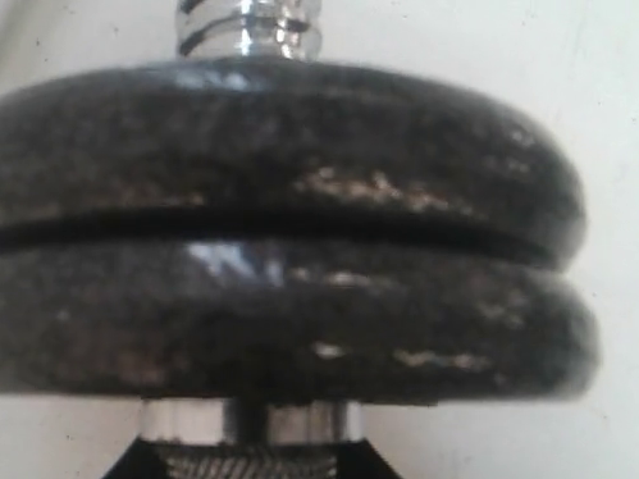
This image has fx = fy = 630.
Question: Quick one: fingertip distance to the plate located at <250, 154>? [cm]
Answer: It's 7.3cm.

